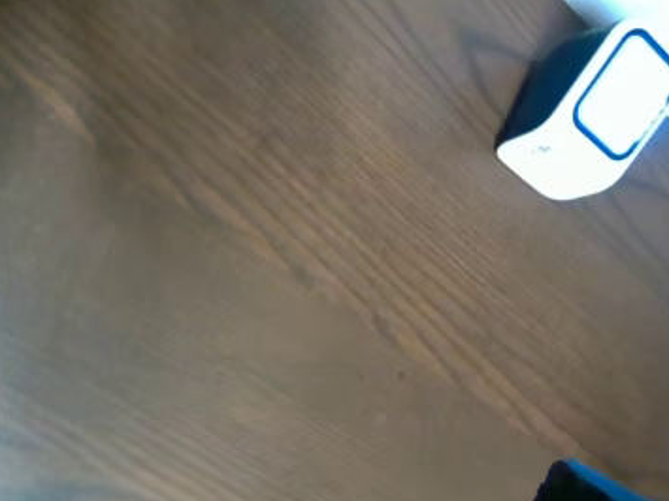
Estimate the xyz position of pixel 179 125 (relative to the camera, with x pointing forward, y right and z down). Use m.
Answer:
(0.407, -0.105, -0.085)

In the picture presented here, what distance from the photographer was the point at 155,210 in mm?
397

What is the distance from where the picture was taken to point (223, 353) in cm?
42.1

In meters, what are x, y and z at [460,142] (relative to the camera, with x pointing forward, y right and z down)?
(0.532, 0.101, -0.089)

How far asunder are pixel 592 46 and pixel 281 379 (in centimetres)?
35.0

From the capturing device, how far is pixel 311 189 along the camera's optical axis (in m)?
0.459

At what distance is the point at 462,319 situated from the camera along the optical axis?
53.2 centimetres

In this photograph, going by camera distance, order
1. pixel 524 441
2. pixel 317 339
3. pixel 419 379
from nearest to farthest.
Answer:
pixel 317 339, pixel 419 379, pixel 524 441

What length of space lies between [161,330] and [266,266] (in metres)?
0.089

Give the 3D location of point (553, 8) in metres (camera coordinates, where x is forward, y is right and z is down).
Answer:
(0.589, 0.191, -0.215)

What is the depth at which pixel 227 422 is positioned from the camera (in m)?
0.422

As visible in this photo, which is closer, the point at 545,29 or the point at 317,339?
the point at 317,339

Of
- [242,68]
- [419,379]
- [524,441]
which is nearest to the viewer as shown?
[242,68]

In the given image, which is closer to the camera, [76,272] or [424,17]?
[76,272]

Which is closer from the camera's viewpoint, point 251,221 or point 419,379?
point 251,221

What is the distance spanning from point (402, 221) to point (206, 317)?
7.03 inches

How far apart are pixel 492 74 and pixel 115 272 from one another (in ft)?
1.180

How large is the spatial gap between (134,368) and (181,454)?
70 mm

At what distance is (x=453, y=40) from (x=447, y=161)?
3.91 inches

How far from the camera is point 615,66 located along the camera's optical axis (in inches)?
19.88

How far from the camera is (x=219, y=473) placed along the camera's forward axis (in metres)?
0.419

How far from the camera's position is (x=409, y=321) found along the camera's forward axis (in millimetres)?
504

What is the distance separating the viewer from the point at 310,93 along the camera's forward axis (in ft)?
1.507
